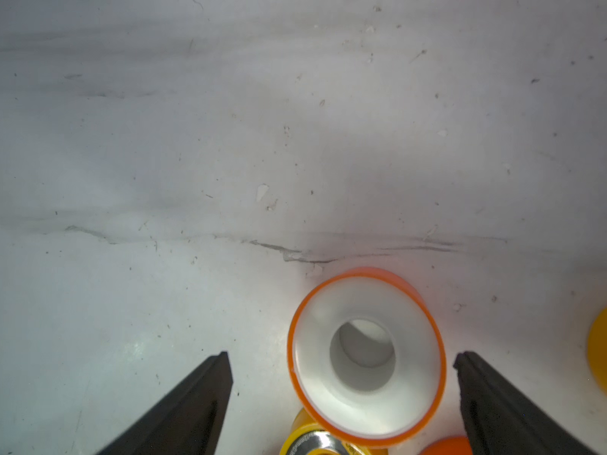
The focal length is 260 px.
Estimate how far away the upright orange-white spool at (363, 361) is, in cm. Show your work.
Real size ≈ 7.3 cm
Edge pixels: (297, 392), (437, 327)
Size in the image = √((437 - 297)² + (392 - 327)²) = 154 px
Depth = focal length · real size / size in the image = 260 · 7.3 / 154 = 12.3 cm
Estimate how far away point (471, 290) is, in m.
0.13
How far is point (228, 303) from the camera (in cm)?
15.9
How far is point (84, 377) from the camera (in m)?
0.18
